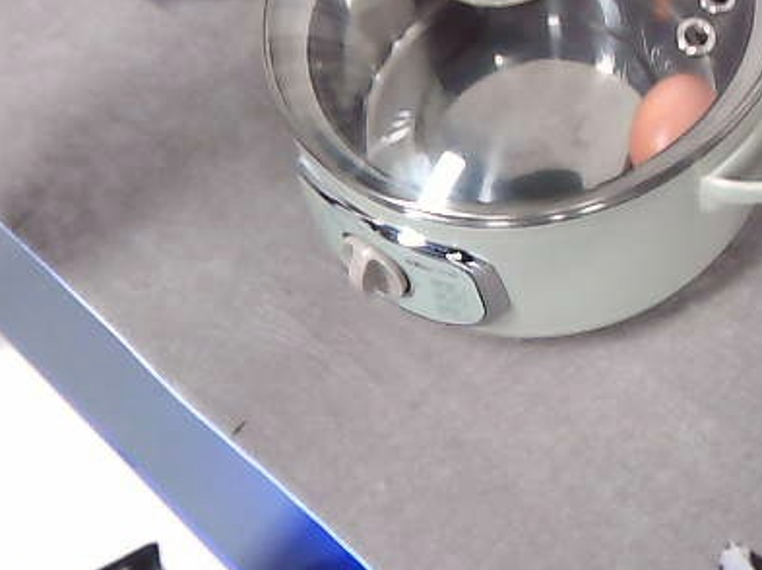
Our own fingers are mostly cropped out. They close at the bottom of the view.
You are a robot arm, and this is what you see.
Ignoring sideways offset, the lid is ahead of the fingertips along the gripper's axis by 0.43 m.
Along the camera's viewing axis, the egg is 0.41 m out.
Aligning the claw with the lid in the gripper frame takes 0.02 m right and 0.06 m up.
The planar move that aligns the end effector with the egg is 0.11 m right and 0.05 m up.
